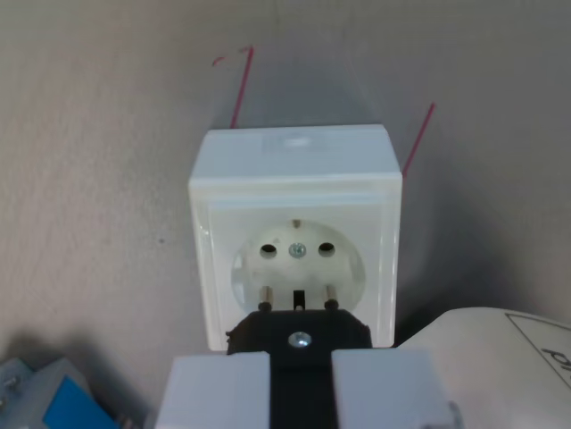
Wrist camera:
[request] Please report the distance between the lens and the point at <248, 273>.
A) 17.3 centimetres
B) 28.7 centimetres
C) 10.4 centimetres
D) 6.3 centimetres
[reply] A)
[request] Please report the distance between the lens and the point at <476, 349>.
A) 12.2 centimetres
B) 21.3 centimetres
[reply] B)
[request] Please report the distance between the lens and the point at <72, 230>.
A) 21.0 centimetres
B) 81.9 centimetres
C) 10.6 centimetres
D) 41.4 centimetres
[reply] A)
